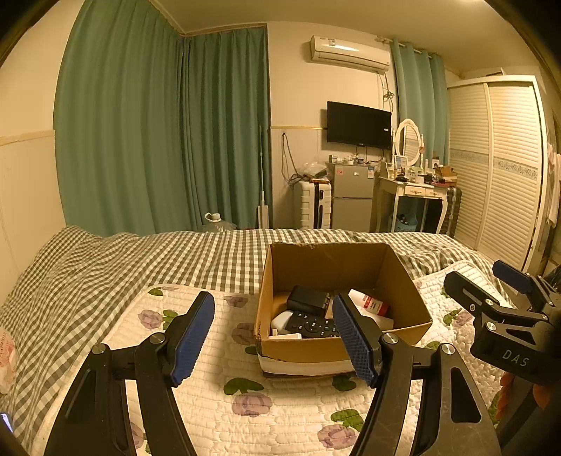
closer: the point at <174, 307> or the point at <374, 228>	the point at <174, 307>
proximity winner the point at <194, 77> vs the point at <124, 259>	the point at <124, 259>
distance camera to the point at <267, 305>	30 centimetres
